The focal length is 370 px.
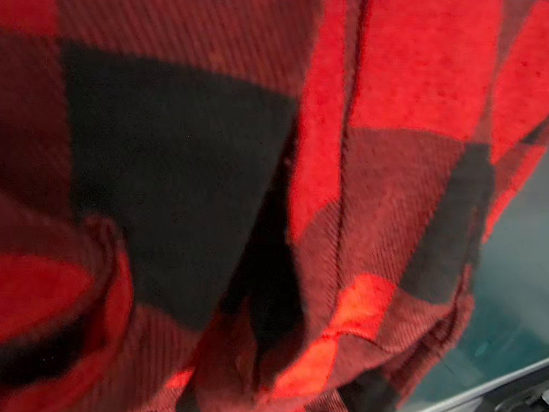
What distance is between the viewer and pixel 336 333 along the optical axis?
0.330 ft

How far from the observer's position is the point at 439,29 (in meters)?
0.075

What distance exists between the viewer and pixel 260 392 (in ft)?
0.322

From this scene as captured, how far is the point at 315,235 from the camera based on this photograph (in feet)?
0.265

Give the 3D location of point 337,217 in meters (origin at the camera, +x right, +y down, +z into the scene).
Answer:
(0.013, 0.003, 0.082)

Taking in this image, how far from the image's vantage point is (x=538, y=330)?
255mm

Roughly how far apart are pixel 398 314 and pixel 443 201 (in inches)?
1.20

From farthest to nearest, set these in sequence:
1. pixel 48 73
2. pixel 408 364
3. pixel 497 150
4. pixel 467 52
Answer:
pixel 408 364 > pixel 497 150 > pixel 467 52 > pixel 48 73

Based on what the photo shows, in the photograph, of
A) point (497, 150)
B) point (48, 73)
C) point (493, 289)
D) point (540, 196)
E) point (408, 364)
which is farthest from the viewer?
point (493, 289)

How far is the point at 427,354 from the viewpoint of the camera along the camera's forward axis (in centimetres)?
11.9

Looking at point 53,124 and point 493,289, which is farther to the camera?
point 493,289

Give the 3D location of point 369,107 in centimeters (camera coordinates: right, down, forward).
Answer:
(1.8, -1.8, 7.7)

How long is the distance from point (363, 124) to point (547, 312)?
0.235 meters

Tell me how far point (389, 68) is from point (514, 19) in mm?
32

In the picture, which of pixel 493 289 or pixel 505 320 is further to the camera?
pixel 505 320

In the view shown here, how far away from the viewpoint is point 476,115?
3.43 inches

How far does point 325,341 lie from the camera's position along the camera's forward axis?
100 mm

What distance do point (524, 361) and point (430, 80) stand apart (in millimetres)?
282

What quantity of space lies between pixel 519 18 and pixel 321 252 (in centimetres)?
6.2

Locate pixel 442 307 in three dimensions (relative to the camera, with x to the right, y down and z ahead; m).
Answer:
(0.044, 0.025, 0.101)

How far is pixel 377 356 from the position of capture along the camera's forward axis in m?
0.109

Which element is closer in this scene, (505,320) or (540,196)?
(540,196)
